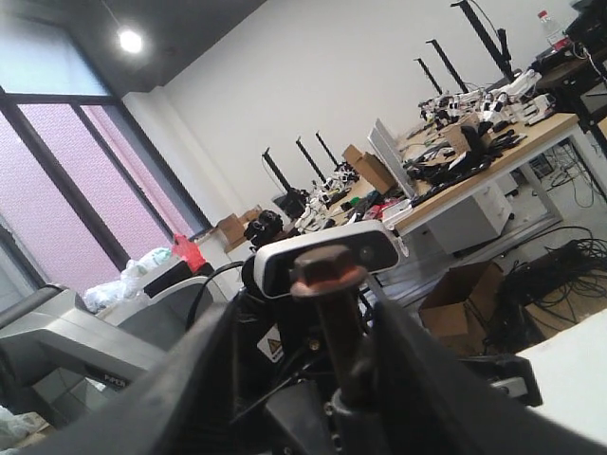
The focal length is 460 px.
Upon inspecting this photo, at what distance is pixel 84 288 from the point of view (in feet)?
10.361

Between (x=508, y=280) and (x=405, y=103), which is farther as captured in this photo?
(x=405, y=103)

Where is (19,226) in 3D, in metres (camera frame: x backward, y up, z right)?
(-2.997, -0.130, -1.814)

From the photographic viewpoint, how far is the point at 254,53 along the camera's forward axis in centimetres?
489.7

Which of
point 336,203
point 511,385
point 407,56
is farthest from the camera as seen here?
point 407,56

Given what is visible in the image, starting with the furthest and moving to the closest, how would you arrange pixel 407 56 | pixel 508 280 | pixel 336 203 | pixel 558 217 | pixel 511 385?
pixel 407 56 → pixel 336 203 → pixel 558 217 → pixel 508 280 → pixel 511 385

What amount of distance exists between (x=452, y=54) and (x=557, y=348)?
414.6 centimetres

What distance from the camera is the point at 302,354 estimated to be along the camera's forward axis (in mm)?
227

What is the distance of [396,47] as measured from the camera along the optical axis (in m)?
4.443

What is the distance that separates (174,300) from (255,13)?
3.395 meters

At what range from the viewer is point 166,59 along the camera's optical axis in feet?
16.492

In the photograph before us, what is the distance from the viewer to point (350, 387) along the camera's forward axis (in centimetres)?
12.3

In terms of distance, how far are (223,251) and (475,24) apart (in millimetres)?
3388

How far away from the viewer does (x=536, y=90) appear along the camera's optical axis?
5.766 ft

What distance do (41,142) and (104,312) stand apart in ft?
4.990

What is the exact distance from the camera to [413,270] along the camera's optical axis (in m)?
3.406

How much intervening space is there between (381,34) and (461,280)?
118.54 inches

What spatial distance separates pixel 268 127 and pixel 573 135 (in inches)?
148.40

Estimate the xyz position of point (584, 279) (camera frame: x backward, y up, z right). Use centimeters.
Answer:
(-169.1, -26.4, 101.2)

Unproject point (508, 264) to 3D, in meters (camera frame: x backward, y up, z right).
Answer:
(-2.590, -0.327, 1.134)

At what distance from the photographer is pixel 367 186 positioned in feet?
9.995

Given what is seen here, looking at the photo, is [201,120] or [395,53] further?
[201,120]

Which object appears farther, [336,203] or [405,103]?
[405,103]
